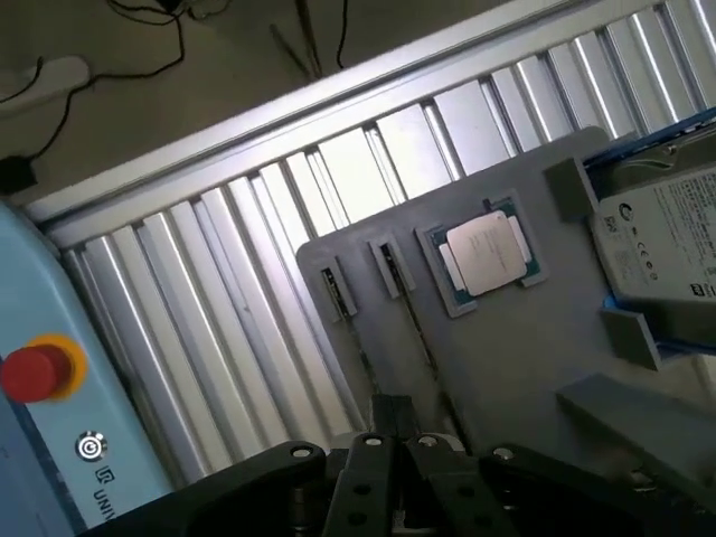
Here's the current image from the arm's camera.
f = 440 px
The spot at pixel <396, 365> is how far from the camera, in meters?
Approximately 0.272 m.

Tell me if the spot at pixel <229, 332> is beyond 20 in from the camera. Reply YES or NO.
NO

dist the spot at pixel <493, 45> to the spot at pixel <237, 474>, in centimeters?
Around 29.4 cm, point to point.

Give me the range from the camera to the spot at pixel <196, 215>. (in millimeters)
The camera is 283 mm from the spot at pixel <196, 215>.

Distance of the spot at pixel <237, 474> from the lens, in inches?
Looks like 3.5 in.

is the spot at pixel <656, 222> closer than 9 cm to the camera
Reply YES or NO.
NO

